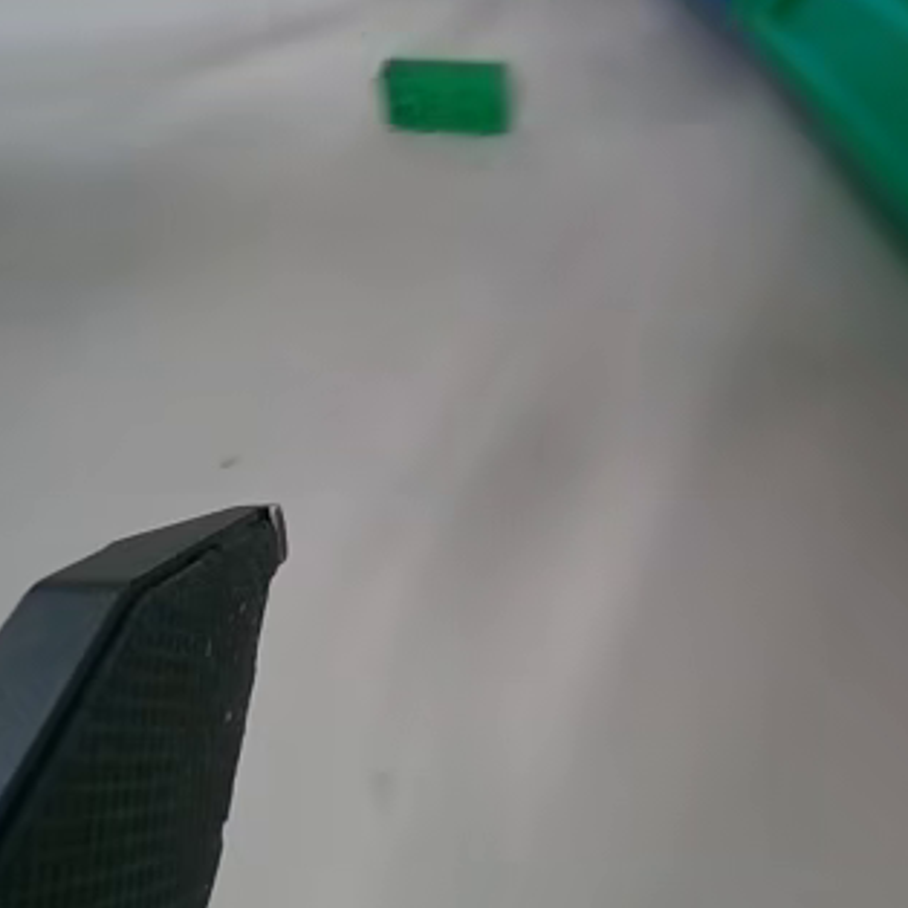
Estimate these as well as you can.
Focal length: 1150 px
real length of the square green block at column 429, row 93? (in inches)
1.2
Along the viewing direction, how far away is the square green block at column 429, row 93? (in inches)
11.2
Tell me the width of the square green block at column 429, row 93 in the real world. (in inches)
0.7
